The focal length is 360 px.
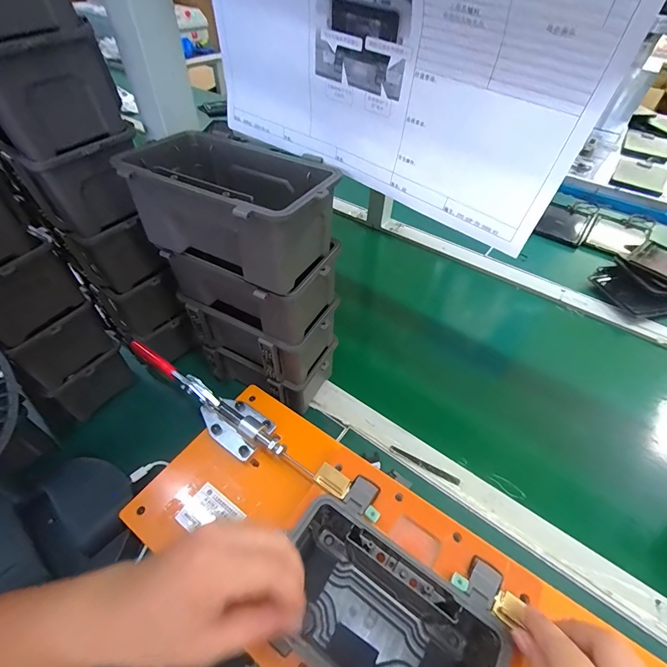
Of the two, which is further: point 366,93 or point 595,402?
point 595,402

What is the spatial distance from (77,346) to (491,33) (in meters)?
0.47

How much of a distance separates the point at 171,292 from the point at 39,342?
0.14 m

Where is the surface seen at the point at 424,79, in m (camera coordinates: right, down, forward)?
(0.059, -0.164, 0.234)

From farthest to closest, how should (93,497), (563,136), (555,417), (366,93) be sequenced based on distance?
(555,417), (93,497), (366,93), (563,136)

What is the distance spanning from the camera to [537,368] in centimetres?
138.9

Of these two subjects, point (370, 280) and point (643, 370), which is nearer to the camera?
point (370, 280)

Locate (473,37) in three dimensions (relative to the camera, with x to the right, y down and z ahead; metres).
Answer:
(0.079, -0.166, 0.202)

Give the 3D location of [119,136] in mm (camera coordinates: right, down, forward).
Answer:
(-200, -184, 338)

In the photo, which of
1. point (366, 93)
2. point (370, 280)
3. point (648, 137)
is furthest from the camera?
point (648, 137)

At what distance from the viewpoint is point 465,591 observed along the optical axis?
0.28m

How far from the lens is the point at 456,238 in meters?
0.82

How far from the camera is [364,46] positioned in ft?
0.80

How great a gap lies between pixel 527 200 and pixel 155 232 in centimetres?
32.0

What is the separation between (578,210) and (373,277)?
515mm

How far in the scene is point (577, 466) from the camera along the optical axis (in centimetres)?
126.0

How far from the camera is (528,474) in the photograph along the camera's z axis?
1.35 meters

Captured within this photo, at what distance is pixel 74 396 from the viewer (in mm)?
433

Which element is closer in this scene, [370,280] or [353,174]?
[353,174]

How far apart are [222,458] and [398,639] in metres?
0.23

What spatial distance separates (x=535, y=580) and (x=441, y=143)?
13.46 inches

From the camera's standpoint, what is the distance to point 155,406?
0.51 meters

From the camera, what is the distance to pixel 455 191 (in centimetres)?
26.0
